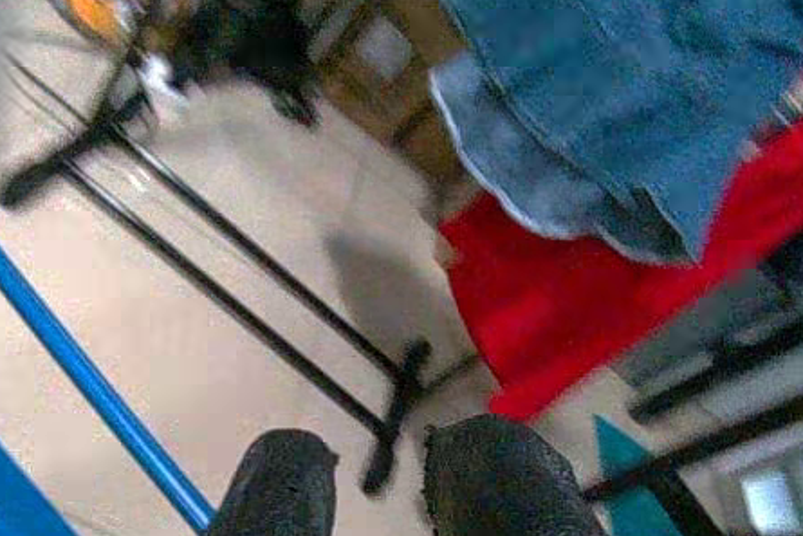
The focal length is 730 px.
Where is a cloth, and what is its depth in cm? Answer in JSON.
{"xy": [601, 103], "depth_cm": 75.4}
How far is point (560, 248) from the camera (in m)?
0.886
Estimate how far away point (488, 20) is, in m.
0.839
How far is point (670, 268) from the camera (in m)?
0.764
